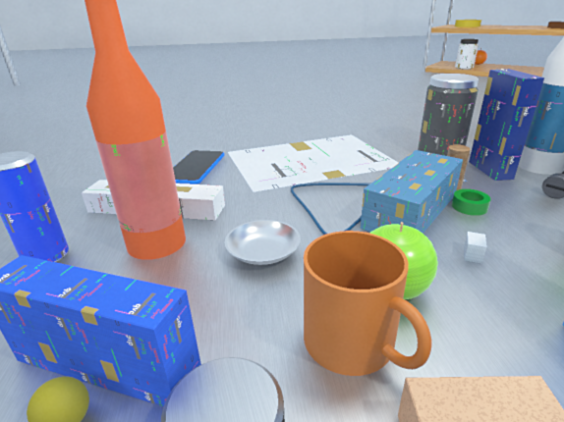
what is distance of the box at 504,122 to the camera
Answer in a sentence.
It's 0.612 m away.
what is distance of the bottle at 130,134 to the camera
Answer in a sentence.
It's 0.398 m away.
what is distance of pixel 109,299 to the camera
Answer in a sentence.
It's 0.277 m away.
what is distance of the can at 25,205 to the camera
Answer in a sentence.
It's 0.425 m away.
what is distance of the ball at 57,406 to the camera
Answer in a sentence.
It's 0.264 m away.
what is distance of pixel 129,315 to the camera
Answer in a sentence.
It's 0.263 m away.
Which lies at a shorter distance from the camera: pixel 258,237 or pixel 504,199? Answer in a sentence.
Pixel 258,237 sits closer.
How far is pixel 109,184 from where the picture was taken? Answer in a sentence.
The camera is 0.437 m from pixel 109,184.
